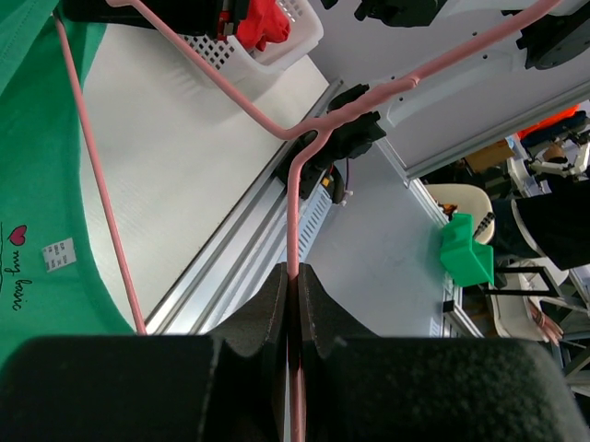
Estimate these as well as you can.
Seen from the camera, the point at (x=334, y=192) lies at a depth of 65.2 centimeters.
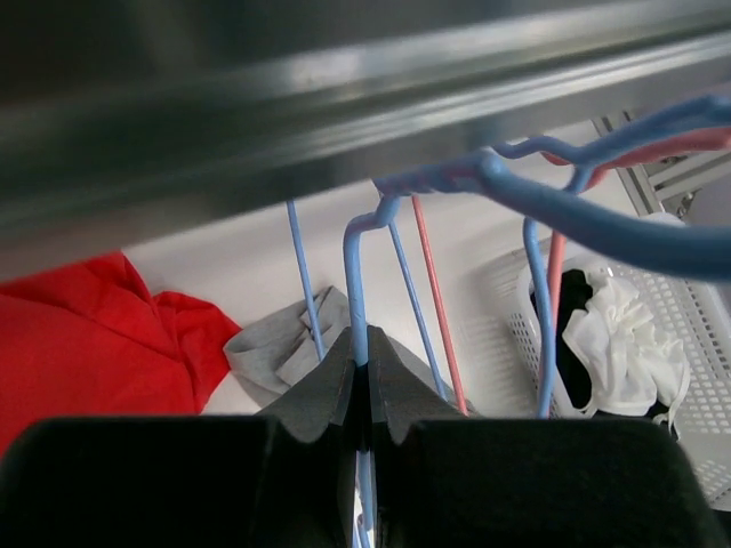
Seen from the camera, the point at (x=698, y=467) lies at a depth of 56.6 centimeters.
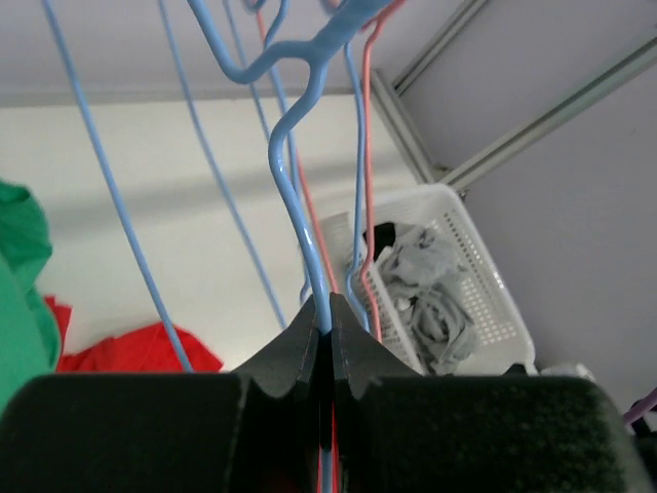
Seen from the camera, the point at (x=503, y=275) lies at a depth of 88.8 centimeters.
